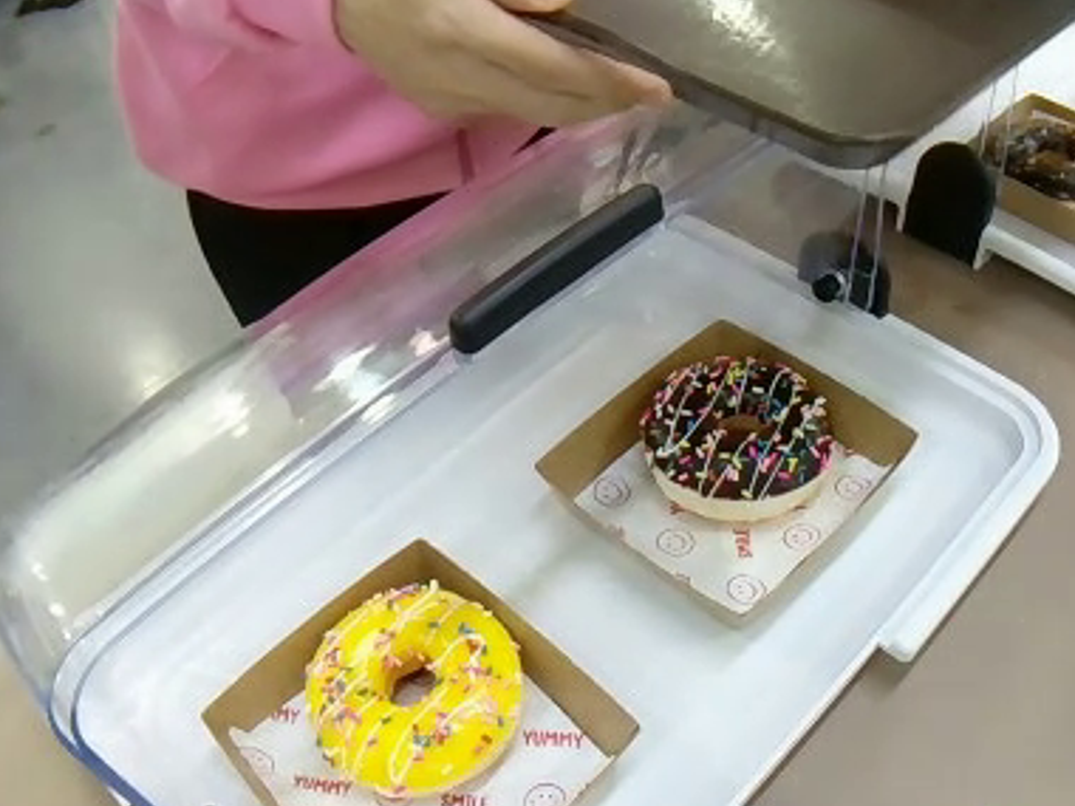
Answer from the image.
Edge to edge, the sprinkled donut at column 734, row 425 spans 91 mm.
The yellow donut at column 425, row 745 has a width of 93 mm.
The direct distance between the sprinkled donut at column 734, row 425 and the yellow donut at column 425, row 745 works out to 208 mm.
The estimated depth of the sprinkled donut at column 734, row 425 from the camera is 487 mm.
